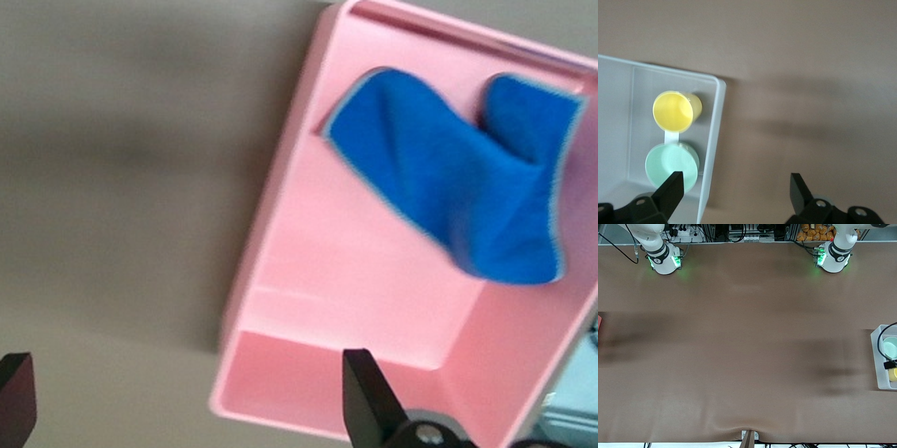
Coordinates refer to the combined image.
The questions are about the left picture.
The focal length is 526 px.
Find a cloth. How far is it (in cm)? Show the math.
Location: (452, 172)
Edge pixels: (341, 157), (558, 186)
Apparent span = sqrt((558 - 341)^2 + (186 - 157)^2) = 219 px
Real span: about 16.5 cm
Depth = focal length * real span / apparent span = 526 * 16.5 / 219 = 39.6 cm
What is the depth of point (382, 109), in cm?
42.2
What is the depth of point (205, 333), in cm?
49.6
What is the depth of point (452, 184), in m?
0.422
